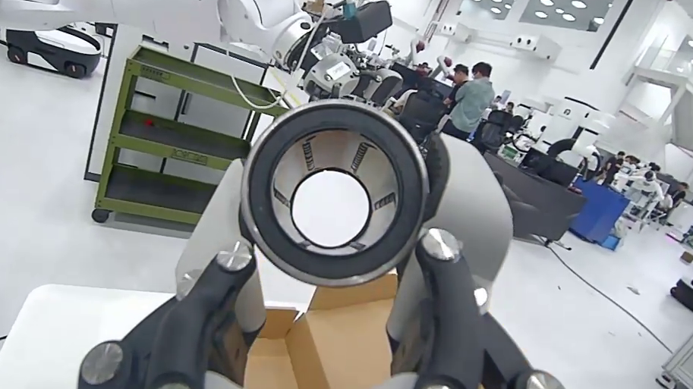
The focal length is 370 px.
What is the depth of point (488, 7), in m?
6.532
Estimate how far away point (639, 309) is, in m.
3.057
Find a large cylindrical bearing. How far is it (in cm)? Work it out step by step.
Position in the image: (389, 232)
Edge pixels: (325, 284), (343, 100)
Apparent size = √((343 - 325)² + (284 - 100)²) = 185 px
Physical size ≈ 5.0 cm
Depth = focal length × physical size / apparent size = 370 × 5.0 / 185 = 10.0 cm
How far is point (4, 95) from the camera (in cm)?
225.6
